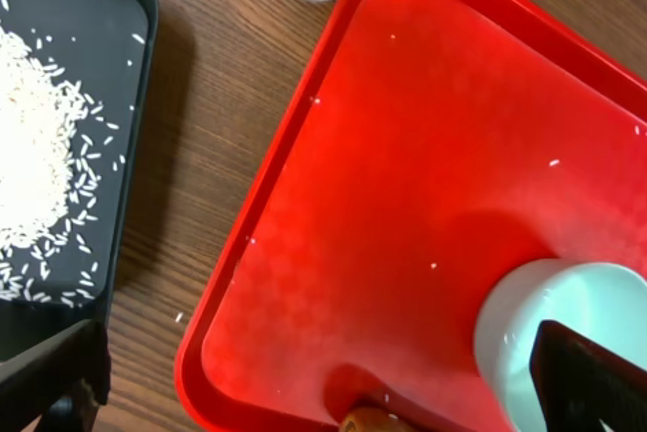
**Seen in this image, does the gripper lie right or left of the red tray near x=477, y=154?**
left

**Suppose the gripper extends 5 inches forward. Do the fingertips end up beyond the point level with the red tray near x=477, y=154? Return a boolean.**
False

